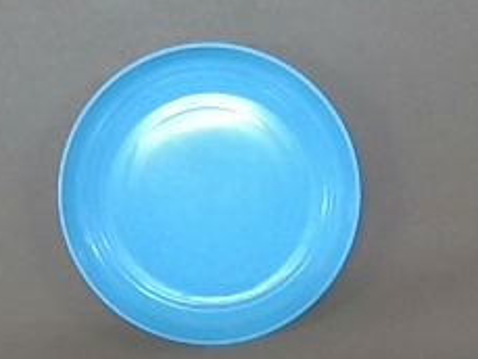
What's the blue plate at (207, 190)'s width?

19.7 centimeters

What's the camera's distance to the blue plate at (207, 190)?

54.7 centimeters

